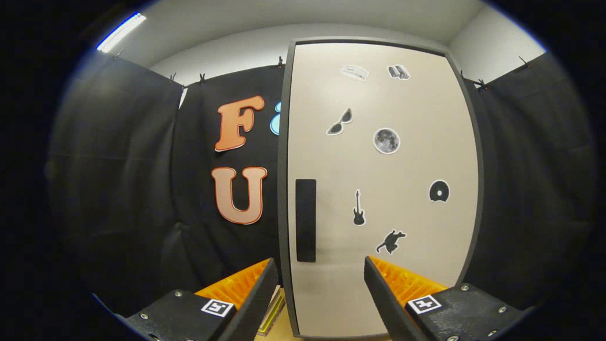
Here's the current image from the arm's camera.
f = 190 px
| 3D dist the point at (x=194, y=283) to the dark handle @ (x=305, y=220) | 107 cm |
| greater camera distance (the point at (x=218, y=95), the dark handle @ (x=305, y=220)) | the point at (x=218, y=95) |
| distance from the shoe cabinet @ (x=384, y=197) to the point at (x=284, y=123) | 22 cm |
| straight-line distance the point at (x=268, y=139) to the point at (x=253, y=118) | 17 cm |
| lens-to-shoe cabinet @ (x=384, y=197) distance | 27 cm |
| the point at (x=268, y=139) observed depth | 88 cm |
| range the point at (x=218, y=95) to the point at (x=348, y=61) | 94 cm |
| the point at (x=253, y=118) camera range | 92 cm |
